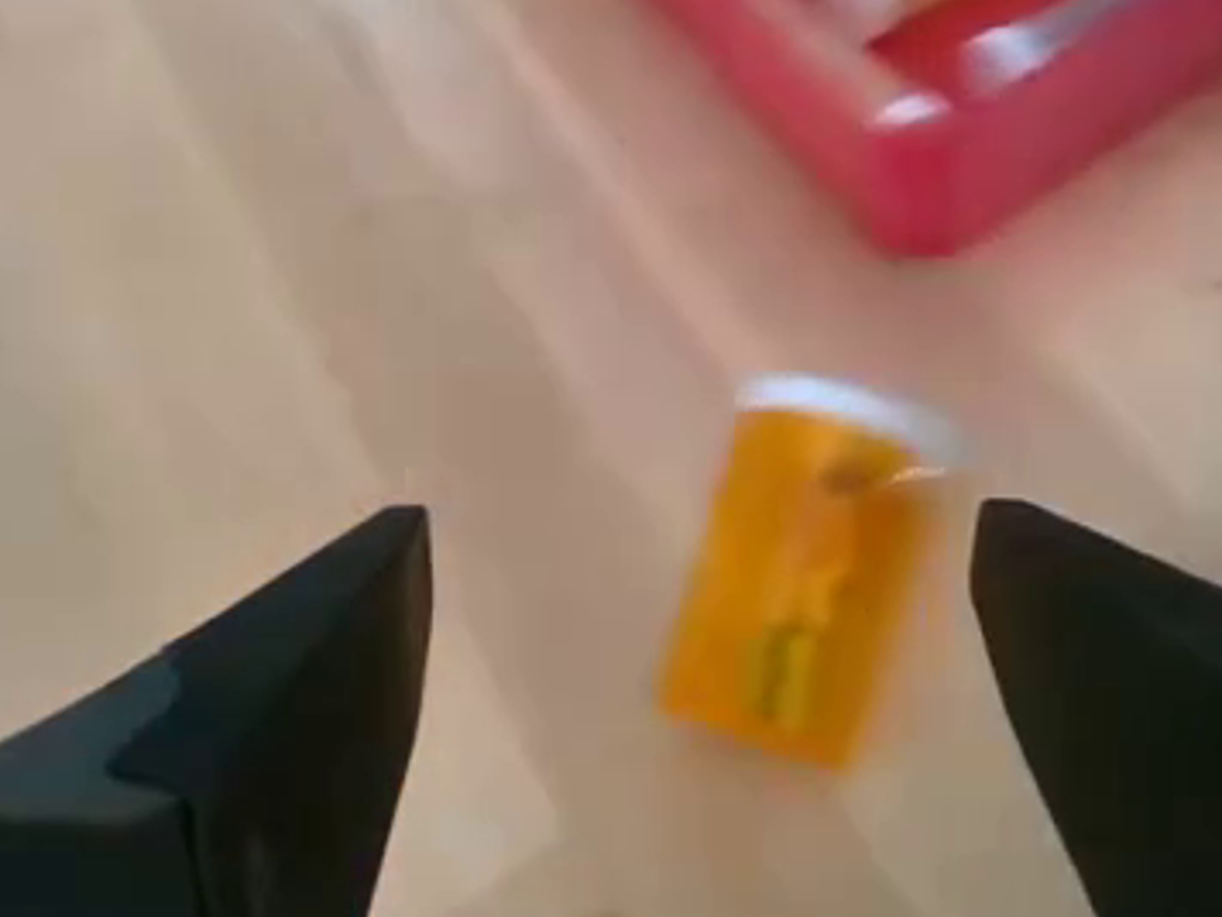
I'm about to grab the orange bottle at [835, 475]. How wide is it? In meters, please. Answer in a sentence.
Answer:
A gripper closing on the orange bottle at [835, 475] needs an opening of about 0.040 m.
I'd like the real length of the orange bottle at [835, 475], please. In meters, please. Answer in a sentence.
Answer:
The estimate for the length of the orange bottle at [835, 475] is 0.079 m.
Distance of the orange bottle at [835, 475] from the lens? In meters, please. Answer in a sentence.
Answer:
The camera depth at the orange bottle at [835, 475] is 0.215 m.
